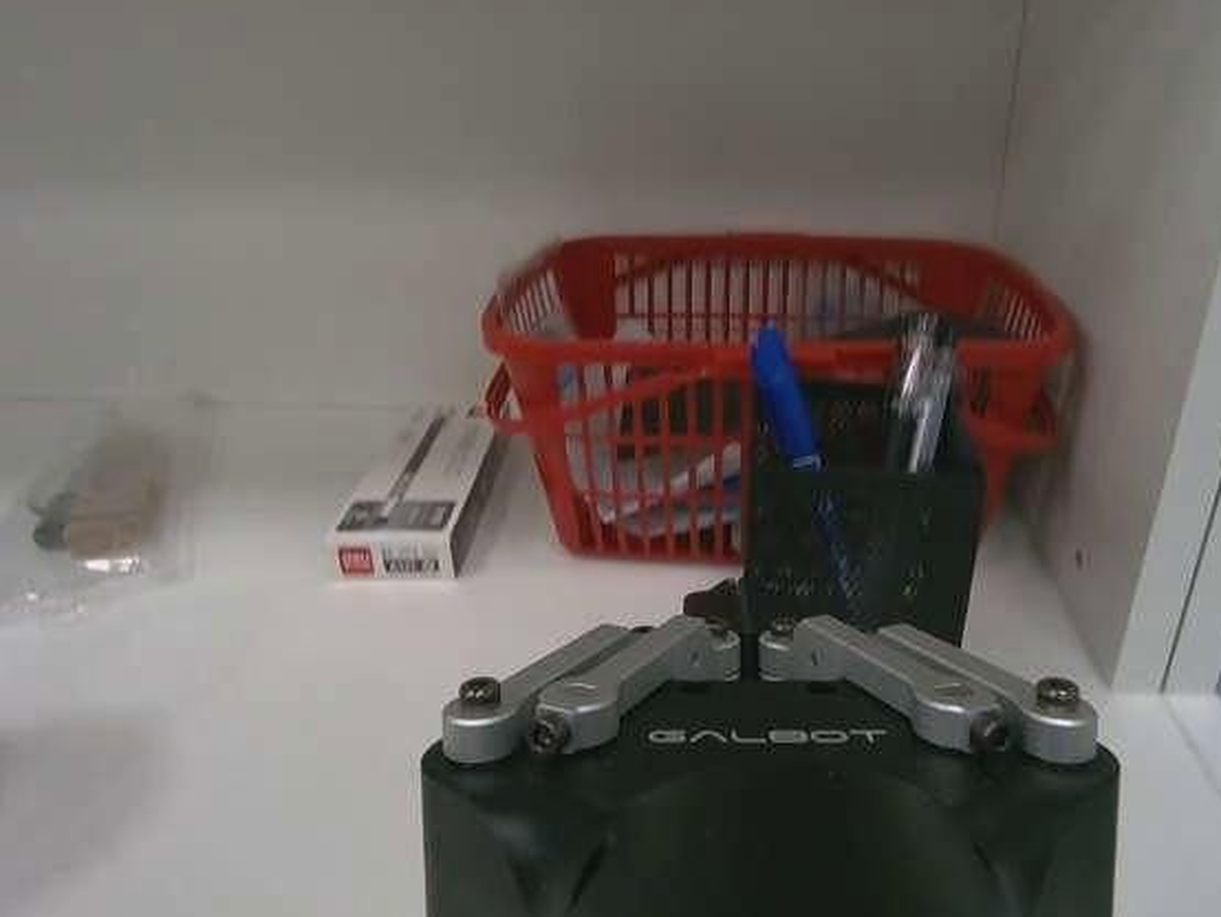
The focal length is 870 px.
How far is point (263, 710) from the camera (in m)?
0.317
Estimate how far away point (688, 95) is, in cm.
46.7
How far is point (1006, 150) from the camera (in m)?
0.468
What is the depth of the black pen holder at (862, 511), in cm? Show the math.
Actual span ≈ 6.9 cm
Opposite edges: (750, 503), (978, 520)
Span in pixels = √((978 - 750)² + (520 - 503)²) = 229 px
Distance from the camera = focal length · actual span / span in pixels = 870 · 6.9 / 229 = 26.2 cm
